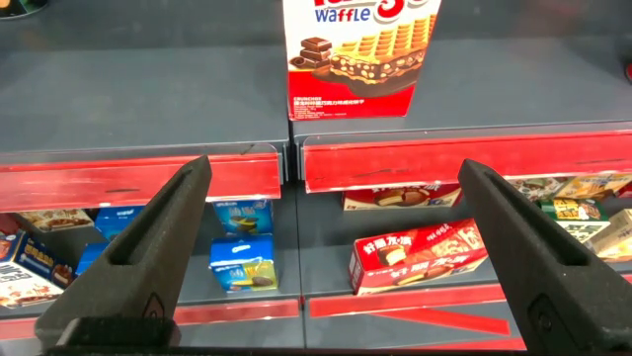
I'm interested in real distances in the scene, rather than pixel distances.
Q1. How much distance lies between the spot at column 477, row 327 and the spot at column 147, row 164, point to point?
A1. Just about 61 centimetres.

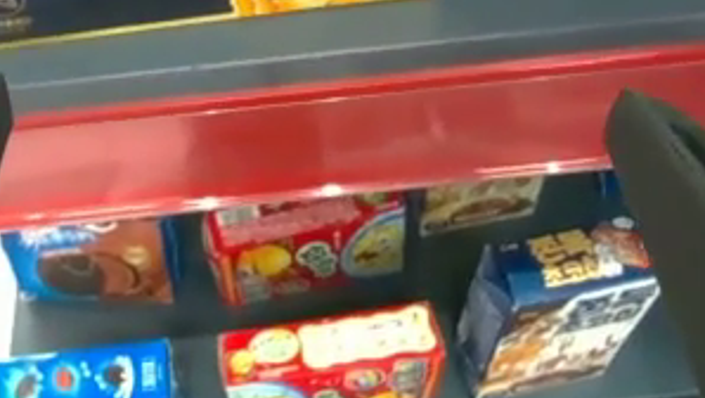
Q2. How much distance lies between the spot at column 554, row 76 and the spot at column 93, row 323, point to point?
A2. Just about 44 centimetres.

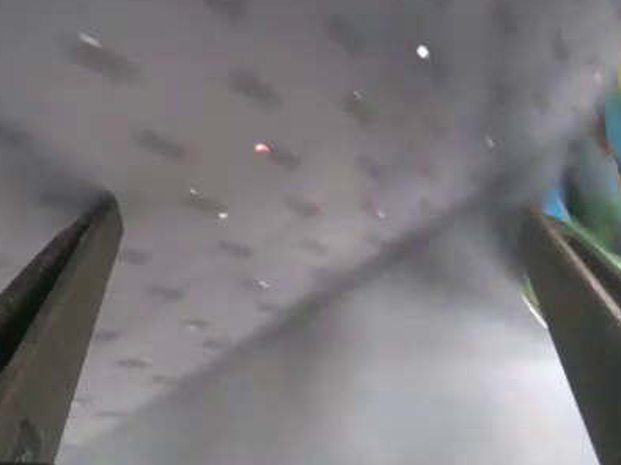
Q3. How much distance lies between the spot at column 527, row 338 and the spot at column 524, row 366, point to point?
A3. Just about 1 centimetre.

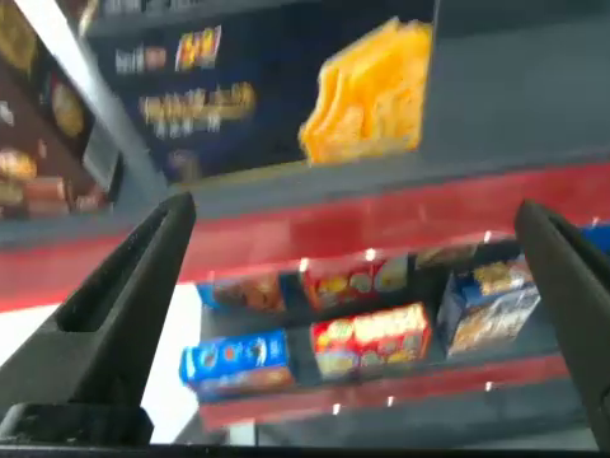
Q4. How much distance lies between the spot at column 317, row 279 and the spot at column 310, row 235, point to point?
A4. Just about 31 centimetres.

